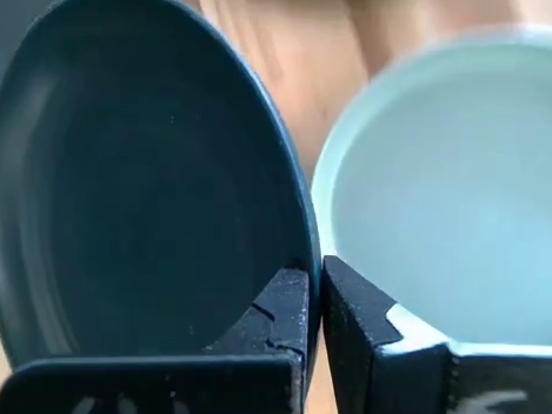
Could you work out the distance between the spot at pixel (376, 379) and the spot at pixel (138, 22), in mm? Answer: Approximately 134 millimetres
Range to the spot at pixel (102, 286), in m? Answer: Approximately 0.16 metres
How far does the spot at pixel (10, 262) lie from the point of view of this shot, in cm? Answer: Approximately 18 centimetres
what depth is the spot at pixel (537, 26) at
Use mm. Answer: Approximately 210 millimetres
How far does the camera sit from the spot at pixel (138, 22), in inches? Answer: Approximately 5 inches
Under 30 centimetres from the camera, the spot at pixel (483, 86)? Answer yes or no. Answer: Yes
